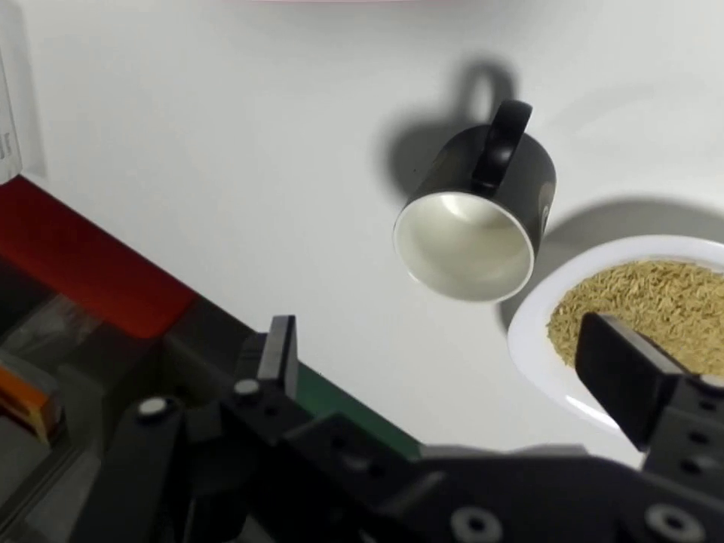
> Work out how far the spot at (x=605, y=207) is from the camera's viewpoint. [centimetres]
about 36.7 cm
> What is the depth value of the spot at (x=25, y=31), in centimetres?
about 48.7 cm
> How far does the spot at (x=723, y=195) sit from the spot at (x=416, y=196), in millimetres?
about 189 mm
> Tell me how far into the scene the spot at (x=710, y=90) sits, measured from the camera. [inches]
about 11.7 in
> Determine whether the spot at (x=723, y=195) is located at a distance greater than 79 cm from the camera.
no
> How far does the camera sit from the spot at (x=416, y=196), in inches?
about 12.8 in
